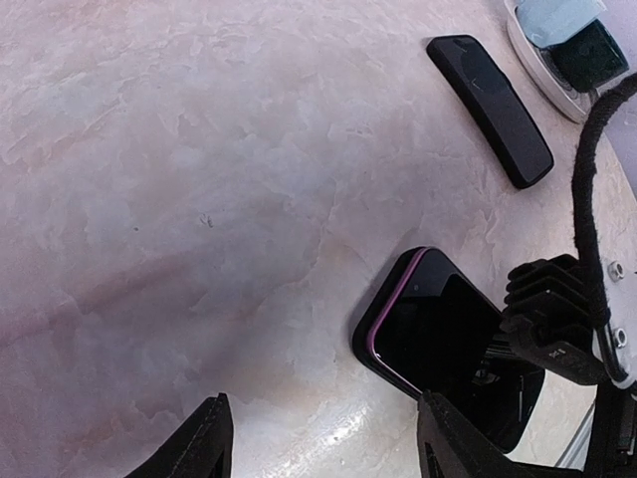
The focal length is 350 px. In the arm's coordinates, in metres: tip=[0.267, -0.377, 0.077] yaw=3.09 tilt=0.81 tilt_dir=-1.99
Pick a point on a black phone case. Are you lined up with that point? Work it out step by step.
Black phone case: at (485, 90)
Going straight down, the gripper lands at: (271, 386)
Error right in the picture: about 0.176 m
Error up in the picture: about 0.215 m
Picture right, in the arm's axes = (cos(yaw), sin(yaw)) = (cos(3.09), sin(3.09)) = (-0.999, 0.052)
Picture up, in the arm's axes = (-sin(yaw), cos(yaw)) = (-0.052, -0.999)
Move = error right * picture right + error up * picture up = 0.176 * (-0.999, 0.052) + 0.215 * (-0.052, -0.999) = (-0.187, -0.206) m
Goal = tip + move = (0.267, -0.377) + (-0.187, -0.206) = (0.080, -0.583) m
Length of the move = sqrt((-0.187)^2 + (-0.206)^2) = 0.278 m
Lined up (within 0.02 m)? 0.278 >= 0.02, so no
